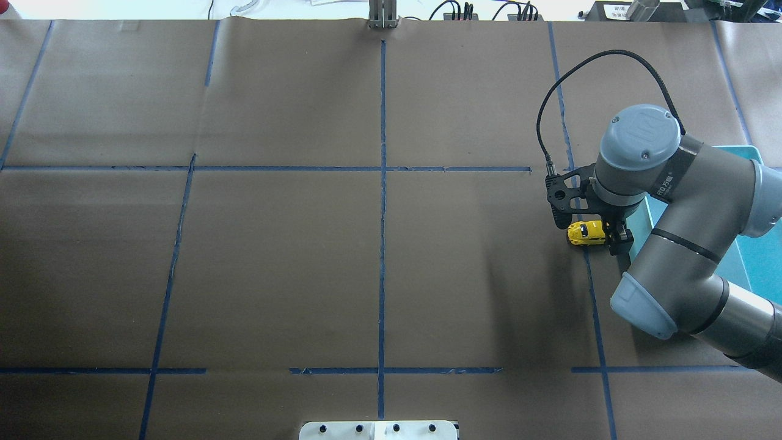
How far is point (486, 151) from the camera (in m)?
0.915
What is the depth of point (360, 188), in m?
0.884
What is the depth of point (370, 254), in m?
0.831
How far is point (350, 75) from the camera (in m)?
0.984
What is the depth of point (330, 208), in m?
0.866
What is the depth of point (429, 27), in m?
1.032
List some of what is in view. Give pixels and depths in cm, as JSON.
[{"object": "aluminium frame post", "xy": [382, 13], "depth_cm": 99.3}]
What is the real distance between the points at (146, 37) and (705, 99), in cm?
131.1
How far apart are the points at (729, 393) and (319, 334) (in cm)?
73.7
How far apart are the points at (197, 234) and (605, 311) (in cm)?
79.5
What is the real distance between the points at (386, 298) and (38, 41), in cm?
102.3
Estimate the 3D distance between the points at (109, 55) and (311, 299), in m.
0.755
